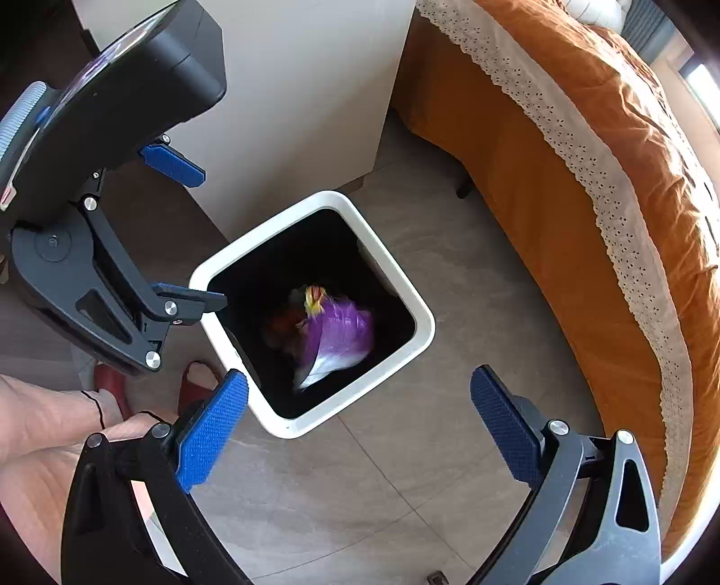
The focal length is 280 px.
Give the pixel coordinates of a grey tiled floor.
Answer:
(473, 288)

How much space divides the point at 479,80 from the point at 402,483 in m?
0.758

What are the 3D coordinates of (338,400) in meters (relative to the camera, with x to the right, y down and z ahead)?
(-0.018, 0.096, 0.244)

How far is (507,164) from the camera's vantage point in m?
0.393

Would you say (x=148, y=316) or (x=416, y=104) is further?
(x=416, y=104)

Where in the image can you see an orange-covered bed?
[599, 149]

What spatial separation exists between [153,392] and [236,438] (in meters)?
0.220

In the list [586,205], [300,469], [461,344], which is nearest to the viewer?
[586,205]

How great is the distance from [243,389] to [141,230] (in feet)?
2.305

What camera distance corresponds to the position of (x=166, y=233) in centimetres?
54.2

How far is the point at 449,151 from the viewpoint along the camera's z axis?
51.1 centimetres

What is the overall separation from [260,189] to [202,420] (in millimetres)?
390

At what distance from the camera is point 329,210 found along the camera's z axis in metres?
0.300

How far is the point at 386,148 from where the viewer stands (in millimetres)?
646

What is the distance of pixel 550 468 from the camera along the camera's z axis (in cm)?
4.8

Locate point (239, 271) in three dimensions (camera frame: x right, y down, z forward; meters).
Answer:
(-0.136, -0.029, 0.298)

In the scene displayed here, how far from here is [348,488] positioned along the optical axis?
18.33 inches

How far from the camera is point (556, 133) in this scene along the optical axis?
0.260 meters

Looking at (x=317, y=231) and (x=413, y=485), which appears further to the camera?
(x=413, y=485)
